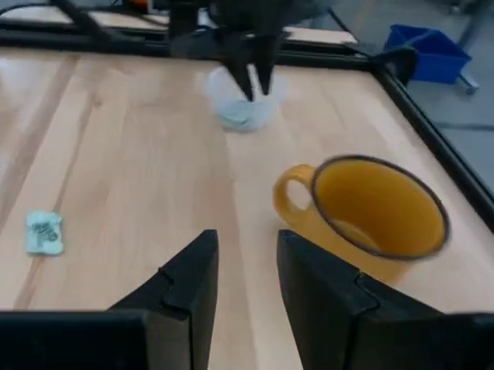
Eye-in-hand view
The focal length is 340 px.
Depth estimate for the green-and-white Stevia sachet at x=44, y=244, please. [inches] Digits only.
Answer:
12.3
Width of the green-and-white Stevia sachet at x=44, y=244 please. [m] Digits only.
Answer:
0.031
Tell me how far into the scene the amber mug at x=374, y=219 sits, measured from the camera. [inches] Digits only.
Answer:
13.2
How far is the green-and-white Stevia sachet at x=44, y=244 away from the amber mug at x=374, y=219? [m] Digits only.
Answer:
0.322
